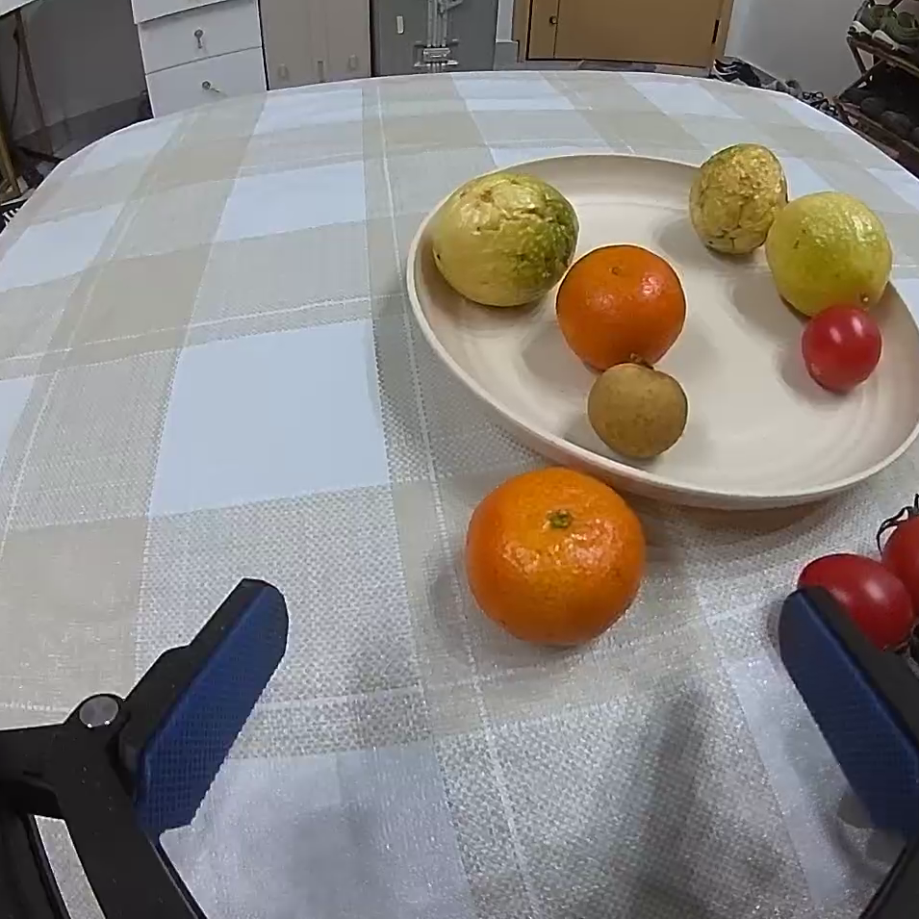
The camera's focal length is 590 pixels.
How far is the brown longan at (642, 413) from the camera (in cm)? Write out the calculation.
Real span ≈ 2.8 cm
Opposite edges: (586, 403), (686, 421)
Span in the image = √((686 − 586)² + (421 − 403)²) = 102 px
Depth = focal length × real span / span in the image = 590 × 2.8 / 102 = 16.2 cm
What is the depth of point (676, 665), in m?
0.134
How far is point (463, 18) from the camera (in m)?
1.324
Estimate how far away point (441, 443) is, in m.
0.175
